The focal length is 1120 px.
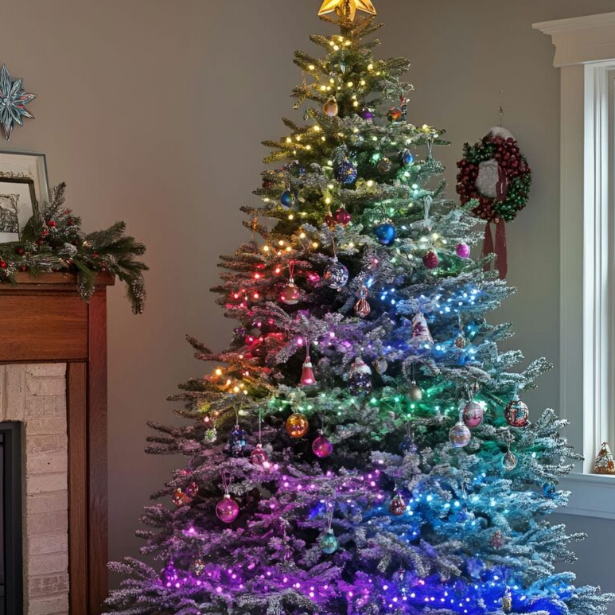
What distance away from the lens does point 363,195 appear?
11.9 ft

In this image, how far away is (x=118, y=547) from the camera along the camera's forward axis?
446cm

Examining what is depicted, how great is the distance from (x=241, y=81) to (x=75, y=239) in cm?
130

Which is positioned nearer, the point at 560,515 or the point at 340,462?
the point at 340,462

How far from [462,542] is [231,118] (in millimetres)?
2219

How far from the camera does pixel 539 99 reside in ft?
14.7

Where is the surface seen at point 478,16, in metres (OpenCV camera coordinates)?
(0.71, -1.21, 4.66)

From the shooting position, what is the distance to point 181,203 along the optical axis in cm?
468

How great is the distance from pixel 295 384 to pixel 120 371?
3.47ft

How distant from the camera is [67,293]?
3948mm

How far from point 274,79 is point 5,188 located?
1397 millimetres

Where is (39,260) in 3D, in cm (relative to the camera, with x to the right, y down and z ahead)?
(-90, -16, 379)

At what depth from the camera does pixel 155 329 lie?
4579mm

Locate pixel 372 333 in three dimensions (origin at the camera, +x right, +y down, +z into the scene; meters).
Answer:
(0.20, 0.08, 3.49)

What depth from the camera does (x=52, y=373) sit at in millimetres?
3956

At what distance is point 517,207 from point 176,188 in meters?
1.40

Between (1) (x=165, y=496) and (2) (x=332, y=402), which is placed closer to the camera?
(2) (x=332, y=402)

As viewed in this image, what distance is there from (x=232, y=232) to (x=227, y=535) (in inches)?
64.7

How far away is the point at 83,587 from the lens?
3959 mm

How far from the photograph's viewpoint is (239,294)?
12.2 ft
